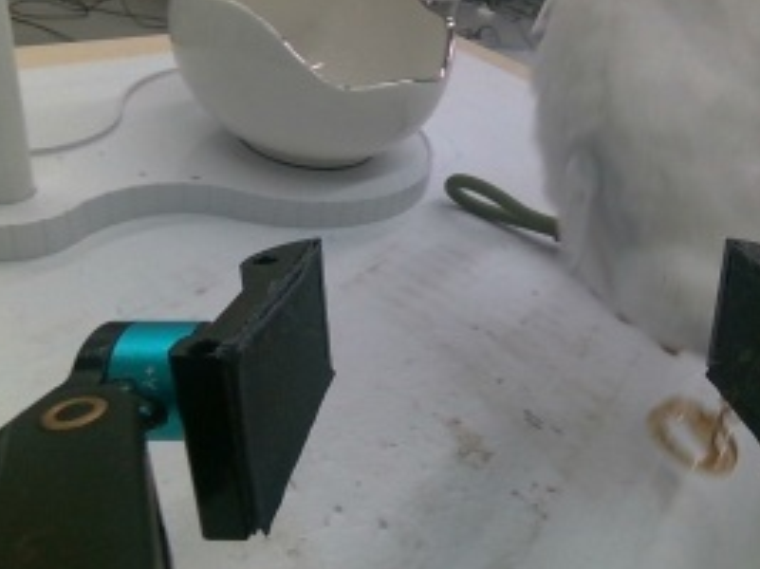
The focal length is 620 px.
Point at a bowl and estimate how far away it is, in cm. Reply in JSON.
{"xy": [308, 35], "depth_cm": 35.1}
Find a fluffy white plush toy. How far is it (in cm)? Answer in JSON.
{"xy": [690, 58], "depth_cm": 19.6}
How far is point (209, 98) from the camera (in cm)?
28.4
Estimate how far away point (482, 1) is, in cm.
323.6
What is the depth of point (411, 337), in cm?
25.6
